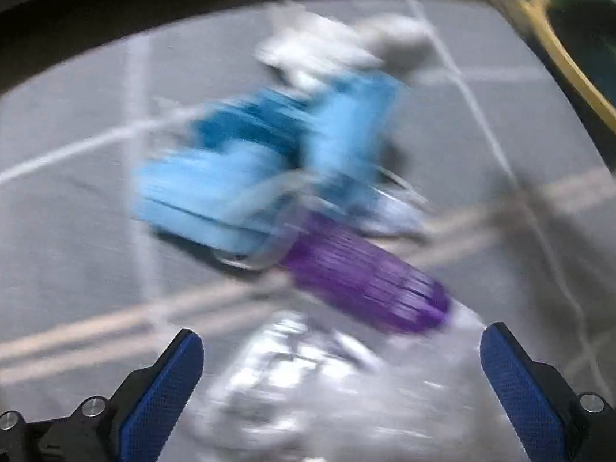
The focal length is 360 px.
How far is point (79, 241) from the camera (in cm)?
16.5
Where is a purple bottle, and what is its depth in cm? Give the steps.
Position in the image: (331, 261)
Edge pixels: (295, 241), (440, 325)
Span in pixels = sqrt((440 - 295)^2 + (325 - 241)^2) = 168 px
Physical span ≈ 8.2 cm
Depth = focal length * physical span / span in pixels = 360 * 8.2 / 168 = 17.6 cm
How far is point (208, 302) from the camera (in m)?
0.173
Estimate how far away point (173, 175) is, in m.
0.169
